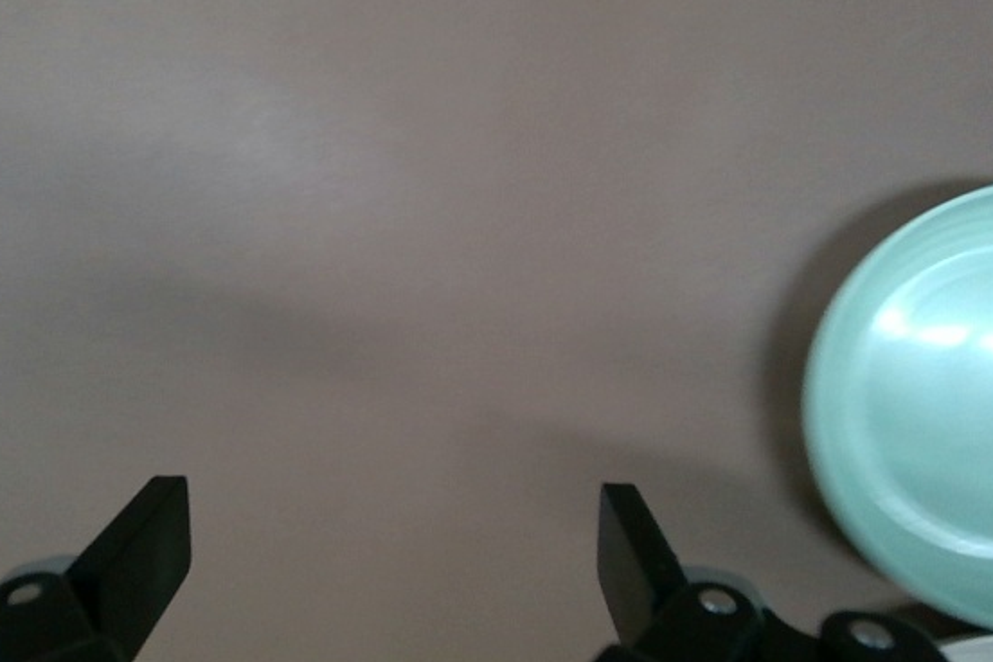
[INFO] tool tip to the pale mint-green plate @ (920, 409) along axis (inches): 6.2
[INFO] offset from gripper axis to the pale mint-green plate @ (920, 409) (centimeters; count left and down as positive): (-23.5, 2.5)
